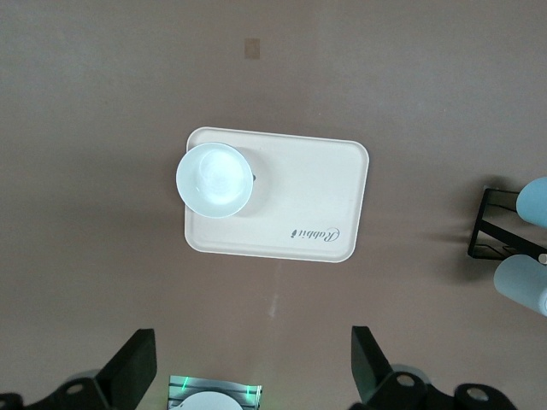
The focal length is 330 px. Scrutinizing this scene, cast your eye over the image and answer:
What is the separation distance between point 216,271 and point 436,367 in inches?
19.54

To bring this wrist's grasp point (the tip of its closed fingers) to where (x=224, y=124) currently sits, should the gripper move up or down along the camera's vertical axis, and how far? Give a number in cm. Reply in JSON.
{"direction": "up", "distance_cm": 20.2}

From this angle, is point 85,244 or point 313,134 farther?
point 85,244

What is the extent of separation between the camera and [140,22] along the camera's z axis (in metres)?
0.506

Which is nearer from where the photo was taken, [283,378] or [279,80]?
[279,80]

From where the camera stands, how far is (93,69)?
0.522 metres

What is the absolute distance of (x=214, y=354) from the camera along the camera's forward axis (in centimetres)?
66.4

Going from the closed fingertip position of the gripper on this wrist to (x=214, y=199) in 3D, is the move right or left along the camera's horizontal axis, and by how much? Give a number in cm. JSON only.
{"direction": "left", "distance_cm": 9.3}

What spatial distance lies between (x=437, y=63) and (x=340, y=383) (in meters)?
0.631

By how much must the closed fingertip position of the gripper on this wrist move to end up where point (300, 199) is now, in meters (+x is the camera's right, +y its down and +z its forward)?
(0.053, -0.079, 0.419)

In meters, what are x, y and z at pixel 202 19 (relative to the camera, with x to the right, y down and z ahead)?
(-0.114, -0.292, 0.506)

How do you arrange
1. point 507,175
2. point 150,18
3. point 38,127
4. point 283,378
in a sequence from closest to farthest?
point 150,18
point 38,127
point 507,175
point 283,378

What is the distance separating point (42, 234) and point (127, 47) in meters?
0.362

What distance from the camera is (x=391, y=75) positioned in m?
0.533

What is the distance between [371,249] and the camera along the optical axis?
0.612m

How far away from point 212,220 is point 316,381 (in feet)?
1.322

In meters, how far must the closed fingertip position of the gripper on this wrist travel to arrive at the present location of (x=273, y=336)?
0.526

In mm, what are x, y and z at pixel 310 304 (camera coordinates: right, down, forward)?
(66, 185, 638)

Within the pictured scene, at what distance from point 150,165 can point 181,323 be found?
31.0 centimetres

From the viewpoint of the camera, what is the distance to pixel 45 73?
52.2cm

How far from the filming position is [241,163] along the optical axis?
1.714 ft

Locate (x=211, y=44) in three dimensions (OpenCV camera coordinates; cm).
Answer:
(-10.1, -25.7, 51.6)

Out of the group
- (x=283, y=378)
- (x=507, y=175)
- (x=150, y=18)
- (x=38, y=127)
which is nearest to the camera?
(x=150, y=18)

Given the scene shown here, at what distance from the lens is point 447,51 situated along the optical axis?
525mm

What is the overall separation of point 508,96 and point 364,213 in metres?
0.303

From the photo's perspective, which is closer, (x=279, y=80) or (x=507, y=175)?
(x=279, y=80)

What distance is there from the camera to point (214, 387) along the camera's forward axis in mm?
685
